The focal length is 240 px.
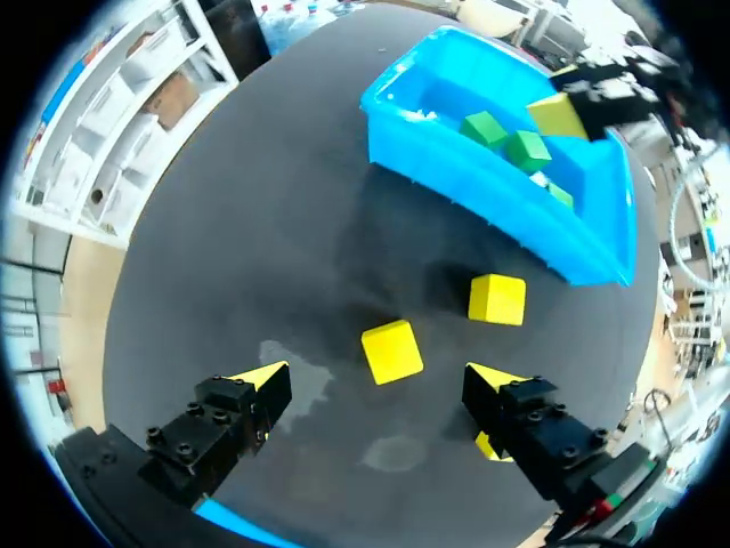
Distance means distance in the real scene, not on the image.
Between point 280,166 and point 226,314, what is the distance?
13.2cm

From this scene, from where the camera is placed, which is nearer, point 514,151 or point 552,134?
point 552,134

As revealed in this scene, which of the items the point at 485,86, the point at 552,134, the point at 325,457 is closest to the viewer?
the point at 552,134

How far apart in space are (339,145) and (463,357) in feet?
0.661

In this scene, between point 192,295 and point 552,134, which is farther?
point 192,295

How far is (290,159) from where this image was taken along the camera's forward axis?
0.181 meters

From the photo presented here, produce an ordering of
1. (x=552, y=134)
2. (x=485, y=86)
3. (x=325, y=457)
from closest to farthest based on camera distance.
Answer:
(x=552, y=134), (x=325, y=457), (x=485, y=86)

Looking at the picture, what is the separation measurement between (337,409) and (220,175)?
0.750 feet

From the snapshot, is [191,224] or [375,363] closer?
[375,363]

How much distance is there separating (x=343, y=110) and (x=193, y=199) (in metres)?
0.170

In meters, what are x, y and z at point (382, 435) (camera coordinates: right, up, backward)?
(0.005, -0.121, -0.158)

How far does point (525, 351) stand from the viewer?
169 millimetres

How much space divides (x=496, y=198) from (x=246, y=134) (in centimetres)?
23.2

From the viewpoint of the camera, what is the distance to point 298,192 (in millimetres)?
177

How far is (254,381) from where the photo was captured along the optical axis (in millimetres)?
85

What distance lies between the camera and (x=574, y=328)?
17.2cm

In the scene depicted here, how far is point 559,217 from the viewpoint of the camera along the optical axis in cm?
11.1

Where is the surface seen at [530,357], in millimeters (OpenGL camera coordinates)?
(134, -68, -168)

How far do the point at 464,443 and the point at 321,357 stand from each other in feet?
0.464

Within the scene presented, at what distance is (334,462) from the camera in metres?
0.153

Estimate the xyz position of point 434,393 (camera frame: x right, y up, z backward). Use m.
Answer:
(0.044, -0.086, -0.163)

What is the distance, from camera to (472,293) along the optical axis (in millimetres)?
166

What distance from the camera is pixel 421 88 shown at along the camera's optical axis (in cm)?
16.3
